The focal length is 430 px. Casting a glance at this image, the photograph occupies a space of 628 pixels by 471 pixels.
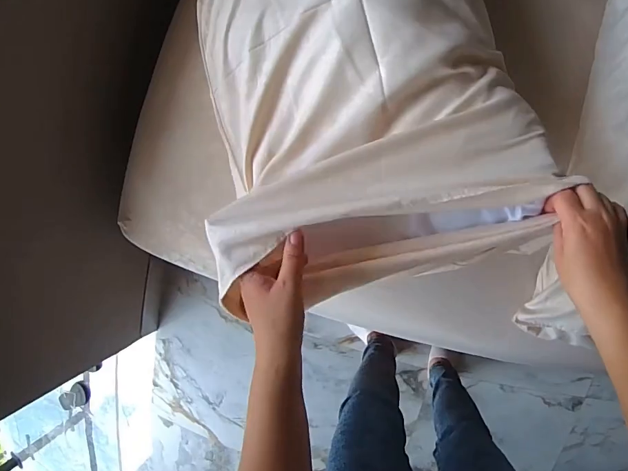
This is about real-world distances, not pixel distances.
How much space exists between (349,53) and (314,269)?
0.743ft

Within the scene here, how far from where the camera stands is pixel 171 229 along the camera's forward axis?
69.1 centimetres

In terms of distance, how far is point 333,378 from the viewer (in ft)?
3.857

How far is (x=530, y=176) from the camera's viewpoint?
1.129 feet

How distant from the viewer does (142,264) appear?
1101mm

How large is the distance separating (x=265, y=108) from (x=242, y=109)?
35 millimetres

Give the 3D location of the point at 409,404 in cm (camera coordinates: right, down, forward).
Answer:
(25.0, 49.3, 114.0)

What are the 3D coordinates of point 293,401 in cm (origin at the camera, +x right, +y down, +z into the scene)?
(-2.5, 15.0, 36.6)

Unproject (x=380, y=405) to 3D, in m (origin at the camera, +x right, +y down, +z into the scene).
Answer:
(0.107, 0.315, 0.732)

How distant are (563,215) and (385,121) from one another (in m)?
0.189

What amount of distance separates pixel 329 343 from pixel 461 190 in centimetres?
88.7

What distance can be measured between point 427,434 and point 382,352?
322 millimetres

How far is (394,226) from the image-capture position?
1.370 ft

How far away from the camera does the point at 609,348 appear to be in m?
0.273

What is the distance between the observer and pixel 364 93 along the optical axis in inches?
15.52

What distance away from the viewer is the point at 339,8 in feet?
1.311

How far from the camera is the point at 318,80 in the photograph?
0.418 metres
